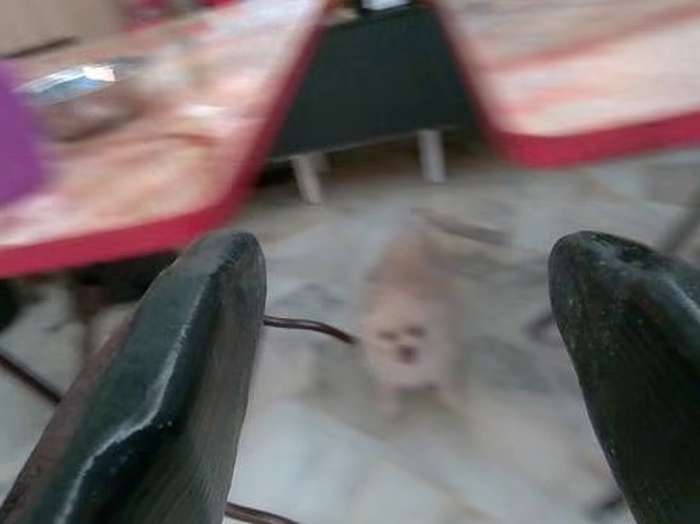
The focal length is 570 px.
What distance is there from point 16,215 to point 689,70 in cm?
40.5

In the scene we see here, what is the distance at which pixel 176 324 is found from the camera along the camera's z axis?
63 millimetres

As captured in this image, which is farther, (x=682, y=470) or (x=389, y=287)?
(x=389, y=287)

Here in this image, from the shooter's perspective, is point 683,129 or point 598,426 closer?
point 598,426

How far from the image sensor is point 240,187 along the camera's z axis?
1.086 ft

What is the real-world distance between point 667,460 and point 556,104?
0.27m

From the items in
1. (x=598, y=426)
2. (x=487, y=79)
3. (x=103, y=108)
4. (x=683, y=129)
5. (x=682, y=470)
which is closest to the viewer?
(x=682, y=470)

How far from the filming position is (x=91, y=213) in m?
0.33

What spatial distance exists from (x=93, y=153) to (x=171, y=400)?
0.43 m

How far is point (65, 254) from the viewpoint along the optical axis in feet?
1.01

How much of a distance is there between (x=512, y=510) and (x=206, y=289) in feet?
3.14

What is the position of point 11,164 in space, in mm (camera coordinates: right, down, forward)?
(-219, -63, 350)

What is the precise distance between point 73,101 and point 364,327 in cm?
59.5

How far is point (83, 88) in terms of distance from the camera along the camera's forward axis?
1.481 feet

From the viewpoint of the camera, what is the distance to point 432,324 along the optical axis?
0.90 metres

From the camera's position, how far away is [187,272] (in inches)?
2.83

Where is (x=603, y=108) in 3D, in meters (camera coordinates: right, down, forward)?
(0.128, -0.078, 0.293)

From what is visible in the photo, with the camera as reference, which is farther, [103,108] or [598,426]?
[103,108]

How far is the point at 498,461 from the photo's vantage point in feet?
3.20

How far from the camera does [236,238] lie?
0.276 ft

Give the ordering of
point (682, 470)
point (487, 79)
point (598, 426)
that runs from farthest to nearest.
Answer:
1. point (487, 79)
2. point (598, 426)
3. point (682, 470)

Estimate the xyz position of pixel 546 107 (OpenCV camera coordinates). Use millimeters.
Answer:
(105, -84, 309)
